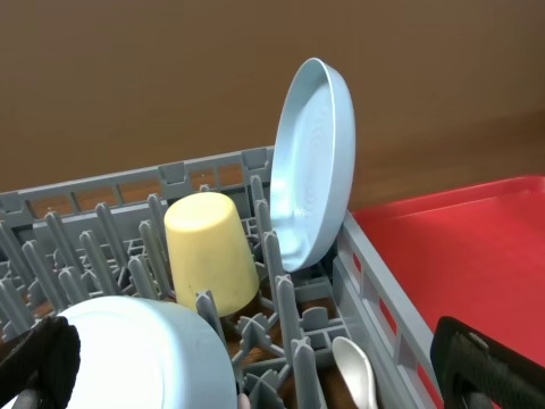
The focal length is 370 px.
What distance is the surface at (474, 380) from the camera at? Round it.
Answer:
3 in
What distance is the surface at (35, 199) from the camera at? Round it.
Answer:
15 in
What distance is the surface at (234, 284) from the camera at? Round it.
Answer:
12 in
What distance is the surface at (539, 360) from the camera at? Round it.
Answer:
10 in
